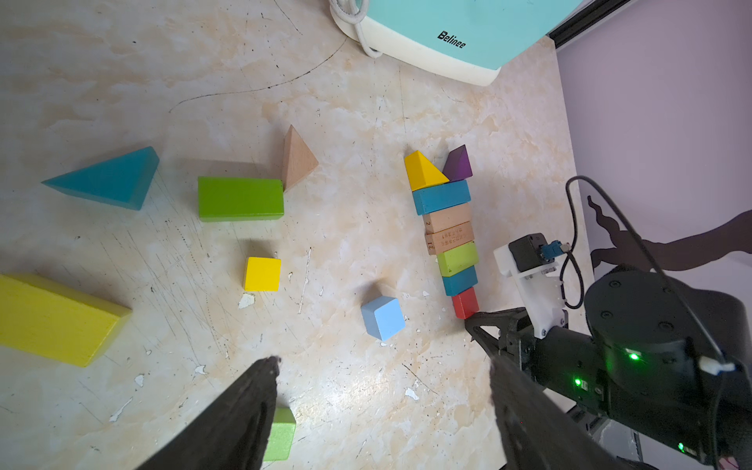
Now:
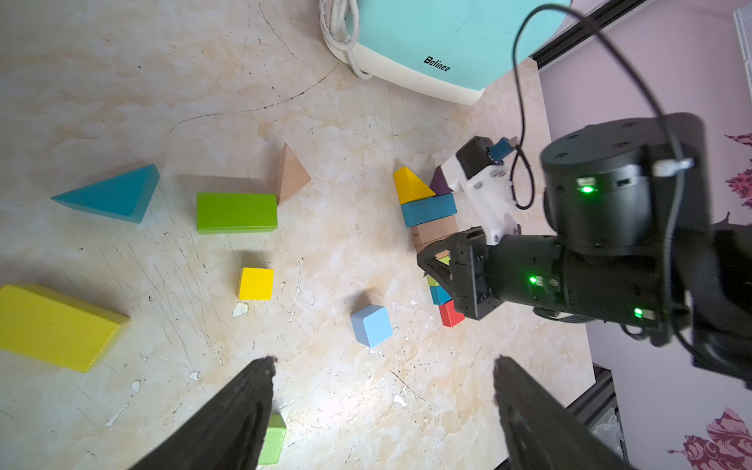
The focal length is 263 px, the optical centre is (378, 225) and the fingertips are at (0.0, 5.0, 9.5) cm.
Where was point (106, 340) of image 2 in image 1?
[106, 333]
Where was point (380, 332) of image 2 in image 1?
[392, 325]
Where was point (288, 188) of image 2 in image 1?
[294, 174]
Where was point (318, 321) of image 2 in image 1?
[327, 312]
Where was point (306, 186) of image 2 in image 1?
[313, 171]
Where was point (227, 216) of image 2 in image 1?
[231, 203]
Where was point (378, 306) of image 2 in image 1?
[389, 297]
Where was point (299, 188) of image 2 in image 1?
[306, 173]
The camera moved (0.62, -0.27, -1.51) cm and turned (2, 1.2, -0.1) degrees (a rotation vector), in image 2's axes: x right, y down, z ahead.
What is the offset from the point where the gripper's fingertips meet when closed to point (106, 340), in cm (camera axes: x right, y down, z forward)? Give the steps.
Same point in image 1: (106, 333)
Lens distortion: small
Without the rotation = (106, 333) rotated by (-2, -1.2, 0.1) degrees = (90, 346)
Disparity in x = 90 - 106 = -16 px
Pixels from centre = 90 - 378 = -288 px
Depth = (focal length * move right - pixels from centre * move ahead) / disparity = (263 * 0.62 - (-288) * (-1.51)) / (-16) = (163.06 - 434.88) / (-16) = -271.82 / (-16) = 17.0 cm
Right of the camera ≈ -17.7 cm
Down from the camera ≈ 7.0 cm
From the fingertips = (right, down, depth) - fingertips = (-17.7, 7.0, 17.0) - (0.0, 5.0, 9.5) = (-17.7, 2.0, 7.5) cm
Is that point where the fingertips would close? no
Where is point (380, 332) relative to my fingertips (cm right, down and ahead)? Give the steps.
Same point in image 1: (392, 325)
Lens distortion: small
Without the rotation = (392, 325) rotated by (-2, -1.2, 0.1) degrees = (386, 336)
Disparity in x = 386 - 380 = 6 px, too small to triangulate
Depth ≈ 27.3 cm
Right of the camera ≈ 0.2 cm
Down from the camera ≈ 10.5 cm
From the fingertips = (right, down, depth) - fingertips = (0.2, 10.5, 27.3) - (0.0, 5.0, 9.5) = (0.2, 5.5, 17.8) cm
Is that point where the fingertips would close? no
